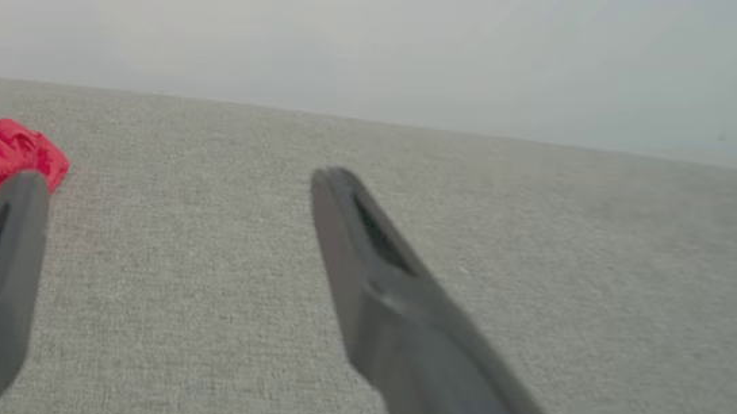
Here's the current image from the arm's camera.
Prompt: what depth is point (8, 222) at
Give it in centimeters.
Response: From the viewpoint of this photo, point (8, 222) is 8.1 centimeters away.

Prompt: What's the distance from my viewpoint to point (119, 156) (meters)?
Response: Relative to the camera, point (119, 156) sits at a depth of 0.351 meters.

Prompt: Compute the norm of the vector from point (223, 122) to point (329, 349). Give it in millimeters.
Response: The distance from point (223, 122) to point (329, 349) is 180 millimeters.

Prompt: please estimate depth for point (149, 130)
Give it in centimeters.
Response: Point (149, 130) has a depth from the camera of 38.2 centimeters.

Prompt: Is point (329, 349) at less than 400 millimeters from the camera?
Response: Yes

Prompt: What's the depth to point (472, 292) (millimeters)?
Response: The depth of point (472, 292) is 333 millimeters.

